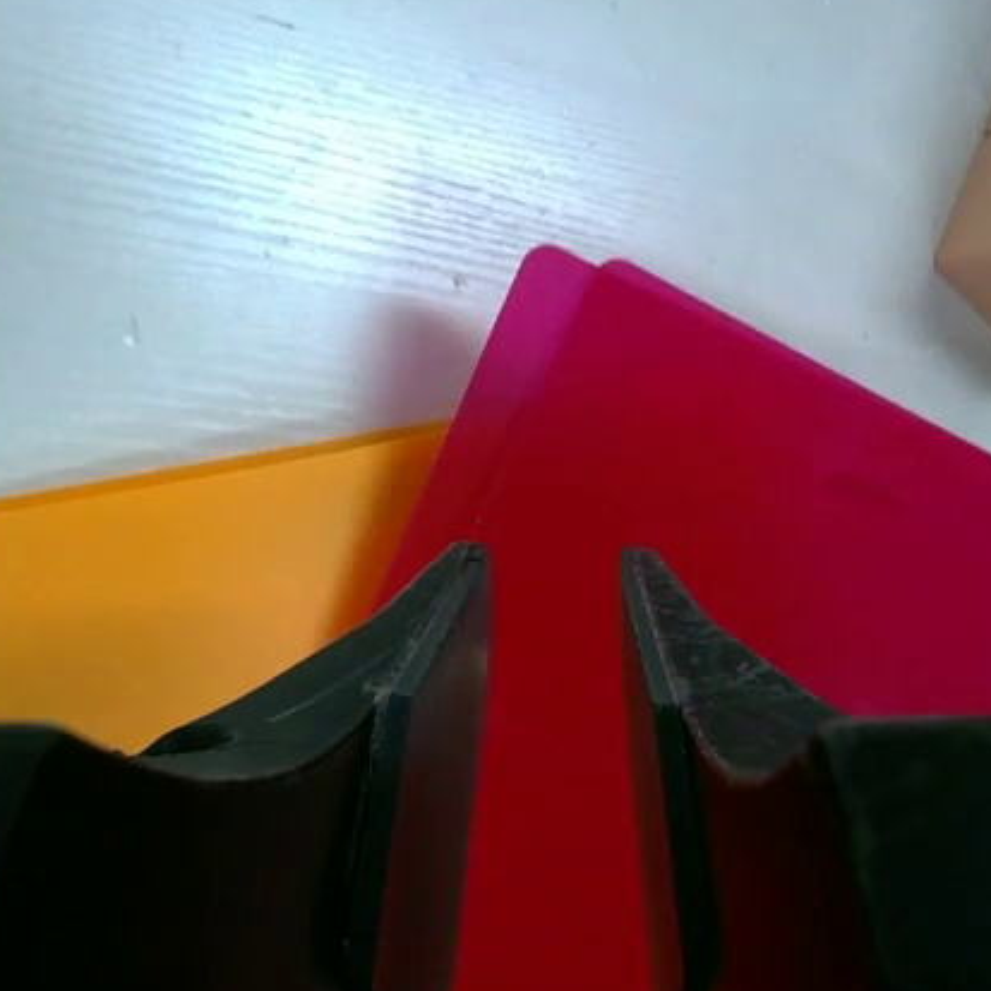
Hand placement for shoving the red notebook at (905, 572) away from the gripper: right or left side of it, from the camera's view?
left

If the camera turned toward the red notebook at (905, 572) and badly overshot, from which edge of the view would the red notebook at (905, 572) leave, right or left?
left

